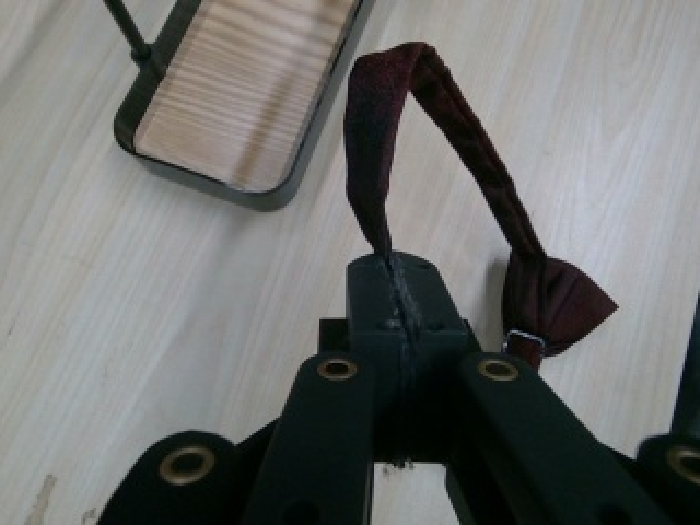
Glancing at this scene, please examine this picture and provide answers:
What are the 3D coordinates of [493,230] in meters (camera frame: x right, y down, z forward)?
(0.080, -0.018, 0.267)

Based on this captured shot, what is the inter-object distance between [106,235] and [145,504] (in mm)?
243

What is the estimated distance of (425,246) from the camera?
10.42 inches

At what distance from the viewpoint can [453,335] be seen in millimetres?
84

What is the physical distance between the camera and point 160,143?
10.39 inches

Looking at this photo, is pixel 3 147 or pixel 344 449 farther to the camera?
pixel 3 147

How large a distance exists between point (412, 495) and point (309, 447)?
207 millimetres

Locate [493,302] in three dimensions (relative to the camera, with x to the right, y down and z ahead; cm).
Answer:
(7.8, 2.2, 25.9)

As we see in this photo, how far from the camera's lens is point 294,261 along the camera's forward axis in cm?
26.2

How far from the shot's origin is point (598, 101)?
284 mm

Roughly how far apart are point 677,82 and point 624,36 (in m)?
0.04

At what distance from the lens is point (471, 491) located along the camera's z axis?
0.238 feet

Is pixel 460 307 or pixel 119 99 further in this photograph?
pixel 119 99

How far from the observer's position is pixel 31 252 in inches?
10.24

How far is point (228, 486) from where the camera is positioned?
5.5 centimetres

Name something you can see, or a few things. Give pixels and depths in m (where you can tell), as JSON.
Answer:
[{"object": "bow", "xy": [554, 300], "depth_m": 0.240}, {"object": "strap", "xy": [372, 149]}]

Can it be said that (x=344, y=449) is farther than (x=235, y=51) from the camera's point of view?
No

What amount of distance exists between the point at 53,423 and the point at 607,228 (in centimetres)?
31.7
